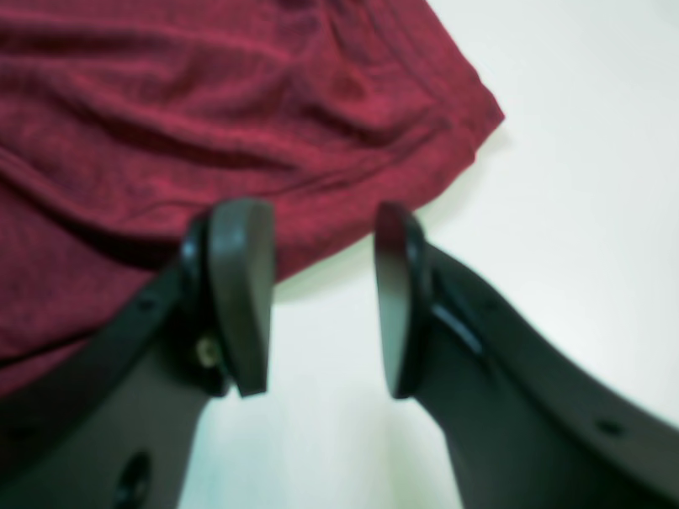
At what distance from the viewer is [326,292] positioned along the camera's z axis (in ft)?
0.58

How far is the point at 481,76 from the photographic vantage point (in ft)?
0.67

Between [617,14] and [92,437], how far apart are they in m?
0.26

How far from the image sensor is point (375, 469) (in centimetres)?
16.4

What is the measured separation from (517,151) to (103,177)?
167mm

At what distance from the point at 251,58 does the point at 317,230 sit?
7.6cm

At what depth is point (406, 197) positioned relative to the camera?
182mm

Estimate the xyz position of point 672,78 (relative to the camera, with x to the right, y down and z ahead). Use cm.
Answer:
(14.9, -7.8, 21.4)

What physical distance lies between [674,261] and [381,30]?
15.4cm

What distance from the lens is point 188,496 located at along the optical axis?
0.15 meters

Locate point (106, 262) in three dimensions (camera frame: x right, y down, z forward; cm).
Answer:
(-8.8, 0.3, 17.0)

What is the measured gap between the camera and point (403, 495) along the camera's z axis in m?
0.16

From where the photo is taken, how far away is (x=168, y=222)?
0.17 metres

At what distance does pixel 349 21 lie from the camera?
196 millimetres

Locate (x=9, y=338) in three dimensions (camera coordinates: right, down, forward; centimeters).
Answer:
(-11.7, 3.0, 15.7)

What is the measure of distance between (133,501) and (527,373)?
0.06 meters

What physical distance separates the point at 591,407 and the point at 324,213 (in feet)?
0.42

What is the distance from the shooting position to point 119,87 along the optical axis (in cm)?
17.8
